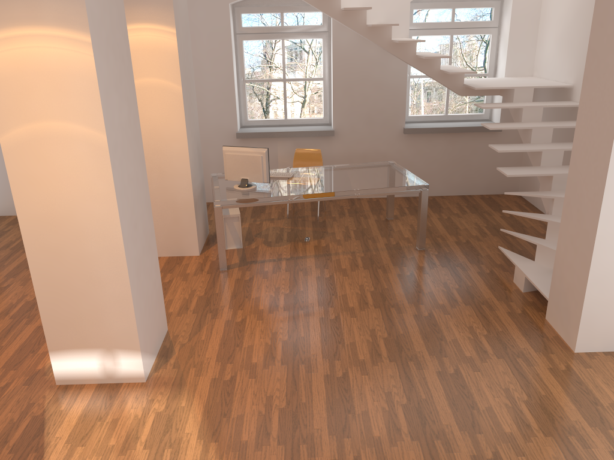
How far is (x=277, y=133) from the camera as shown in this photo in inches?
284

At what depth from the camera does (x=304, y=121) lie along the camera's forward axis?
7577 mm

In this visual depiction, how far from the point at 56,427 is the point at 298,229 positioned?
3.71 m

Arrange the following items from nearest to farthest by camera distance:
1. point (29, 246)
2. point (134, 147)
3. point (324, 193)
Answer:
point (29, 246)
point (134, 147)
point (324, 193)

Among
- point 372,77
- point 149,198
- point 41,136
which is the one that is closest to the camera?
point 41,136

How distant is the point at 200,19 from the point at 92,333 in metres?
4.62

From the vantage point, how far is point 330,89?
24.4ft

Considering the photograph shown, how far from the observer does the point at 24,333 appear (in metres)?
4.42

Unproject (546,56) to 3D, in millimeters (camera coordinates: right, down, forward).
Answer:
(3012, -2190, 6685)

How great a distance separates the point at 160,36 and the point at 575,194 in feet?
12.7

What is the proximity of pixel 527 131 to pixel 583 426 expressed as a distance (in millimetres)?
3436

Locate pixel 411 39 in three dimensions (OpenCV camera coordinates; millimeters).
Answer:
(1193, -2183, 6098)

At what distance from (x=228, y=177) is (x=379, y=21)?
9.78 ft

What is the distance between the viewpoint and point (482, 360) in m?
3.91

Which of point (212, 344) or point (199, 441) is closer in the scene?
point (199, 441)

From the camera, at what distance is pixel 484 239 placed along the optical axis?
239 inches

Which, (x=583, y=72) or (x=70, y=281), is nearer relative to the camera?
(x=70, y=281)

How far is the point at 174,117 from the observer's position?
5.30 meters

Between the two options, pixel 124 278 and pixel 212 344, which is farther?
pixel 212 344

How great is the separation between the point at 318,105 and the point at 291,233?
11.9ft

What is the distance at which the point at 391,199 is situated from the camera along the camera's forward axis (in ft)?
21.9

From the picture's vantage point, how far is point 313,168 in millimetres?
6344

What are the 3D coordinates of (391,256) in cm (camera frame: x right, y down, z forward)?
(90, 29, 570)
